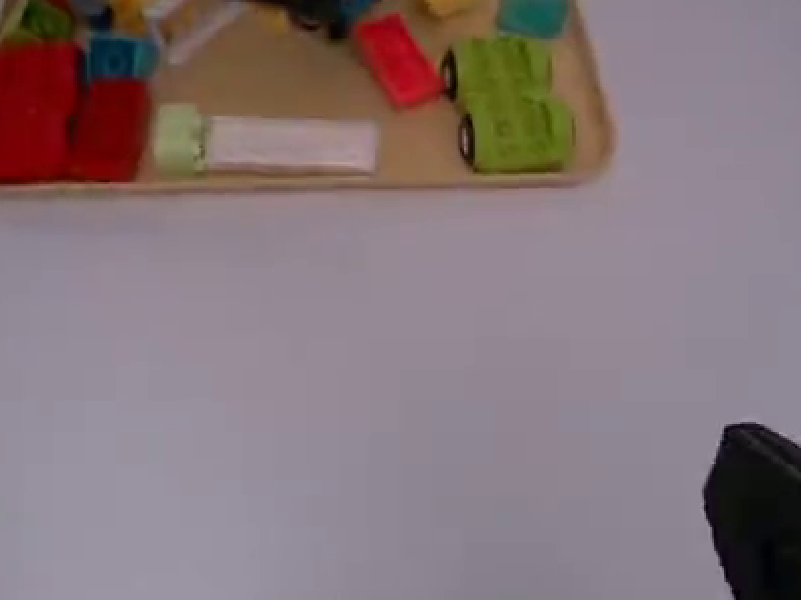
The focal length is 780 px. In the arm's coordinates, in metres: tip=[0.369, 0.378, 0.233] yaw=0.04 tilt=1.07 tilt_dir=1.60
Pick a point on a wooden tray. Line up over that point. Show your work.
Wooden tray: pixel (277, 74)
Spot straight below the gripper: below the image
Gap right in the image: about -0.036 m
Gap up in the image: about 0.314 m
Image right, in the arm's axes = (cos(yaw), sin(yaw)) = (cos(0.04), sin(0.04)) = (0.999, 0.040)
Image up, in the arm's axes = (-sin(yaw), cos(yaw)) = (-0.040, 0.999)
Move = gap right * image right + gap up * image up = -0.036 * (0.999, 0.040) + 0.314 * (-0.040, 0.999) = (-0.049, 0.312) m
Target = tip + move = (0.369, 0.378) + (-0.049, 0.312) = (0.320, 0.690) m
Length of the move = sqrt((-0.049)^2 + 0.312^2) = 0.316 m
Lined up before the move (within 0.02 m)? 0.316 >= 0.02, so no
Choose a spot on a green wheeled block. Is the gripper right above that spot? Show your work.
Green wheeled block: pixel (511, 101)
Spot straight below the gripper: below the image
Gap right in the image: about 0.101 m
Gap up in the image: about 0.272 m
Image right, in the arm's axes = (cos(yaw), sin(yaw)) = (cos(0.04), sin(0.04)) = (0.999, 0.040)
Image up, in the arm's axes = (-sin(yaw), cos(yaw)) = (-0.040, 0.999)
Move = gap right * image right + gap up * image up = 0.101 * (0.999, 0.040) + 0.272 * (-0.040, 0.999) = (0.090, 0.276) m
Target = tip + move = (0.369, 0.378) + (0.090, 0.276) = (0.459, 0.654) m
Length of the move = sqrt(0.090^2 + 0.276^2) = 0.290 m
Lined up (within 0.02 m)? 0.290 >= 0.02, so no
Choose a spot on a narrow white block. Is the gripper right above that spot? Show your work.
Narrow white block: pixel (292, 145)
Spot straight below the gripper: below the image
Gap right in the image: about -0.024 m
Gap up in the image: about 0.248 m
Image right, in the arm's axes = (cos(yaw), sin(yaw)) = (cos(0.04), sin(0.04)) = (0.999, 0.040)
Image up, in the arm's axes = (-sin(yaw), cos(yaw)) = (-0.040, 0.999)
Move = gap right * image right + gap up * image up = -0.024 * (0.999, 0.040) + 0.248 * (-0.040, 0.999) = (-0.034, 0.247) m
Target = tip + move = (0.369, 0.378) + (-0.034, 0.247) = (0.335, 0.625) m
Length of the move = sqrt((-0.034)^2 + 0.247^2) = 0.249 m
Lined up (within 0.02 m)? 0.249 >= 0.02, so no
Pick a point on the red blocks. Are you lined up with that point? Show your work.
Red blocks: pixel (81, 109)
Spot straight below the gripper: below the image
Gap right in the image: about -0.145 m
Gap up in the image: about 0.268 m
Image right, in the arm's axes = (cos(yaw), sin(yaw)) = (cos(0.04), sin(0.04)) = (0.999, 0.040)
Image up, in the arm's axes = (-sin(yaw), cos(yaw)) = (-0.040, 0.999)
Move = gap right * image right + gap up * image up = -0.145 * (0.999, 0.040) + 0.268 * (-0.040, 0.999) = (-0.156, 0.262) m
Target = tip + move = (0.369, 0.378) + (-0.156, 0.262) = (0.213, 0.640) m
Length of the move = sqrt((-0.156)^2 + 0.262^2) = 0.305 m
Lined up (within 0.02 m)? 0.305 >= 0.02, so no
